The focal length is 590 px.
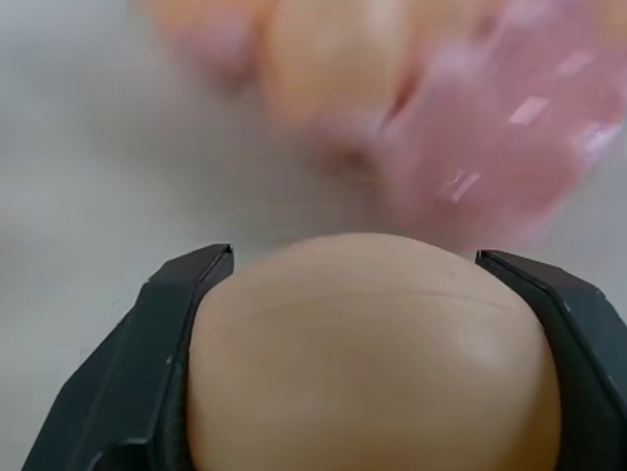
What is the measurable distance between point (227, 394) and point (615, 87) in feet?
0.55

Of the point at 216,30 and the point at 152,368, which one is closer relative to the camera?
the point at 152,368

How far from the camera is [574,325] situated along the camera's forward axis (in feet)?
0.22

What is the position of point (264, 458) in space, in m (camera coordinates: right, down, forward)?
(-0.005, 0.024, 0.063)

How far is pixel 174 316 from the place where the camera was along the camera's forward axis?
0.07m

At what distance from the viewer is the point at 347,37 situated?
14.5 centimetres

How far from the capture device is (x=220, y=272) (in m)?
0.09

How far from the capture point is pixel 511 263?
0.09 meters

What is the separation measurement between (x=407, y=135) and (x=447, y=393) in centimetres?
10.2

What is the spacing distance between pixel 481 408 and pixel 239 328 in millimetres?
28

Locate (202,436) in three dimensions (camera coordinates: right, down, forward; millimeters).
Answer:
(-13, 23, 66)

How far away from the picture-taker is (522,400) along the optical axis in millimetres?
65

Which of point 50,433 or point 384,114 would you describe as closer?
point 50,433

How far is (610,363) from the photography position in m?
0.06

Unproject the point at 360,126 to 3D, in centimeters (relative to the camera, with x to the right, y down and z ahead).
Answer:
(1.3, -2.9, 15.5)

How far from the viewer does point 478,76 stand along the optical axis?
0.16 meters

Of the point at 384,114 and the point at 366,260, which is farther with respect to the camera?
the point at 384,114

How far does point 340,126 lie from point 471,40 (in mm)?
51

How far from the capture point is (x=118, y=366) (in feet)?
0.21

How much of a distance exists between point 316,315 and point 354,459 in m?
0.02
